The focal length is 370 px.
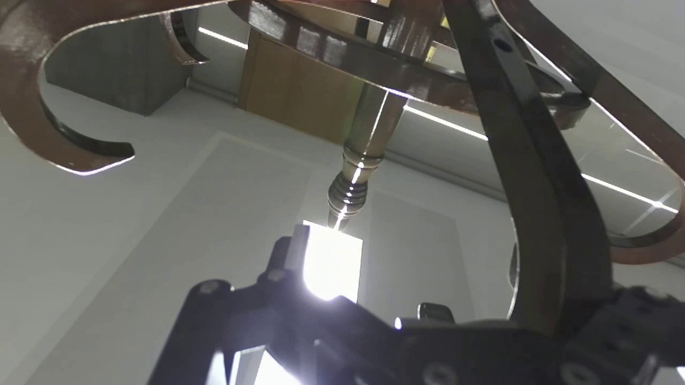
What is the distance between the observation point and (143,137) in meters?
1.997

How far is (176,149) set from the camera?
2.008m

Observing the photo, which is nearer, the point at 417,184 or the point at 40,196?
the point at 40,196

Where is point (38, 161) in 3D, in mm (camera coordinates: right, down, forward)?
(-1333, -135, 1635)

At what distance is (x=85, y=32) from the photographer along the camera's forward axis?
1.905 m

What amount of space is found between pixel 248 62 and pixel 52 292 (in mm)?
1674

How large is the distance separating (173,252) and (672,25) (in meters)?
2.733

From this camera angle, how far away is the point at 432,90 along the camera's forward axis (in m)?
0.182

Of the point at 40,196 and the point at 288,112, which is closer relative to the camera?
the point at 40,196

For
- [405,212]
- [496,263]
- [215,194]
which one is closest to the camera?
[215,194]

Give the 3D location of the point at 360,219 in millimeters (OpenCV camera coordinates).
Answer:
(86, 101, 1340)

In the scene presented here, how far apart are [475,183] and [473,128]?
0.458 m

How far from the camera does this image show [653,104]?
7.459 feet

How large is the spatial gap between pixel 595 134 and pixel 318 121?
1870mm

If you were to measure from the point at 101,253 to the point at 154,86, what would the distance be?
45.08 inches

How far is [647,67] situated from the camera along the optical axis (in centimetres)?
215.9

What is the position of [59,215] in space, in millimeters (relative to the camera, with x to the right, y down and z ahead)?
(-1107, 93, 1463)

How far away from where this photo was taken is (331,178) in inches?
58.41

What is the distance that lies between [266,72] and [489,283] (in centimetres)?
186.0

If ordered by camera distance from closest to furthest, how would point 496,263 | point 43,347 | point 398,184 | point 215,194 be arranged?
point 43,347
point 215,194
point 496,263
point 398,184

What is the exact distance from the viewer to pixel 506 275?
209.9 cm

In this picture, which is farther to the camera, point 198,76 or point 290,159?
point 198,76

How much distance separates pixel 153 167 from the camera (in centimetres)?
184.5
